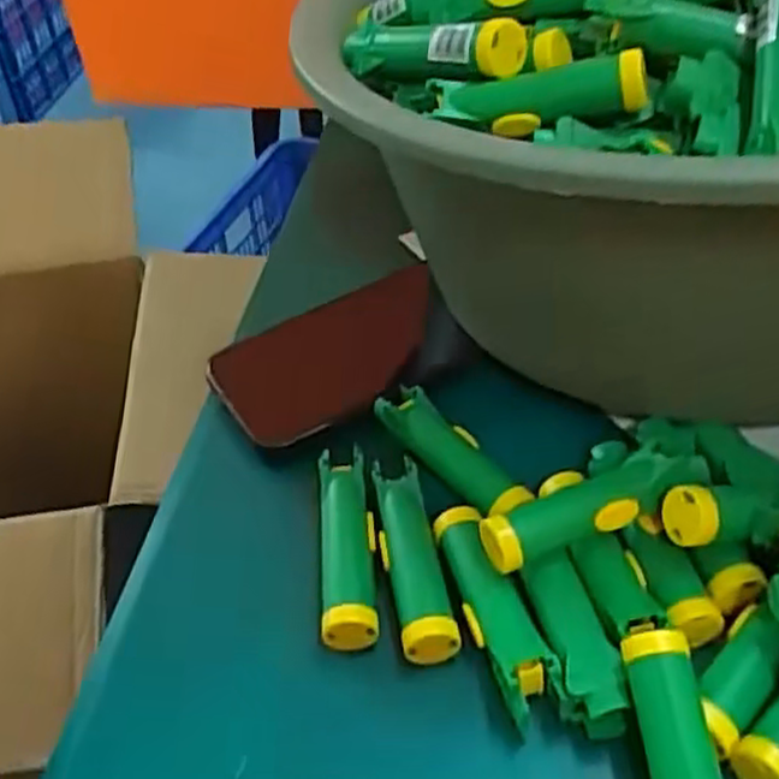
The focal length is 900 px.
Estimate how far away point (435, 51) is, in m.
0.322
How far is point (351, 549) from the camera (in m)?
0.324
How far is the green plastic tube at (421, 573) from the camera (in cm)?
32.6
